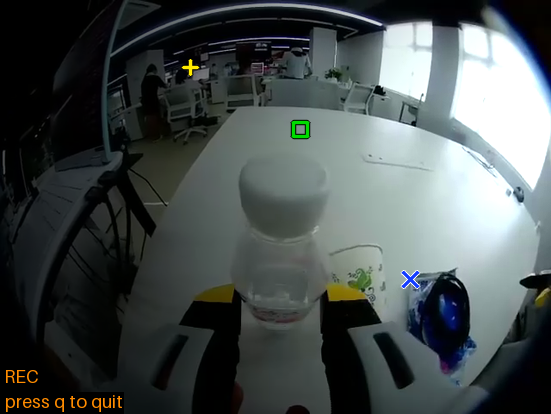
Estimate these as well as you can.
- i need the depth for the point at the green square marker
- Approx. 59.3 centimetres.
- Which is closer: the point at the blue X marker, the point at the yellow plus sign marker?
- The point at the blue X marker.
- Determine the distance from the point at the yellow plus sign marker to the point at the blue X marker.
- Approx. 394.3 centimetres.
